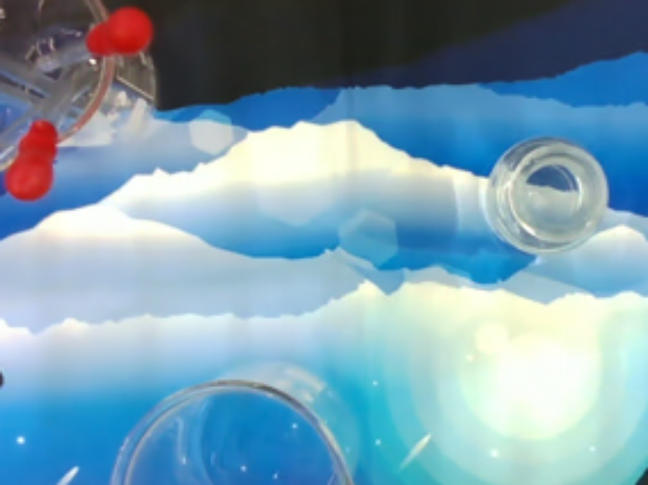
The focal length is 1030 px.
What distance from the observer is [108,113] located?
412 mm

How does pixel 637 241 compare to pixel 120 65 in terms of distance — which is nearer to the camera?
pixel 120 65

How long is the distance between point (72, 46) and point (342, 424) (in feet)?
0.619

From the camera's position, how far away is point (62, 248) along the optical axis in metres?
0.459

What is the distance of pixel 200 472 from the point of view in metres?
0.451

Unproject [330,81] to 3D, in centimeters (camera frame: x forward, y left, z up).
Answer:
(44.9, -0.3, 7.0)

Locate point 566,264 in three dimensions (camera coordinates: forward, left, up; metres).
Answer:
(0.439, -0.105, -0.009)

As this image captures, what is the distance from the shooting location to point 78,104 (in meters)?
0.386

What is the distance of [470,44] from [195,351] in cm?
17.8

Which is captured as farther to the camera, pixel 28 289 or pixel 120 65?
pixel 28 289

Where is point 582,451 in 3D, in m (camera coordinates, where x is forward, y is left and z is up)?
(0.440, -0.112, -0.091)

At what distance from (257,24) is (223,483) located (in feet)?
0.652

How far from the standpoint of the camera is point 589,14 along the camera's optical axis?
1.441 feet

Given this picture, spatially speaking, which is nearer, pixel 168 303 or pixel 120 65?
pixel 120 65

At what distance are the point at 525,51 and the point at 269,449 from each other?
205 millimetres

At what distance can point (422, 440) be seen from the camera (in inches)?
17.56

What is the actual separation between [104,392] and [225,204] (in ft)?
0.316

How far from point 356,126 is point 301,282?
71mm

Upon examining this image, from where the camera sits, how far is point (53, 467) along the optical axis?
0.459 metres

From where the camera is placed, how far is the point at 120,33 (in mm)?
334

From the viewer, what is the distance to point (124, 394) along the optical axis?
1.497 feet
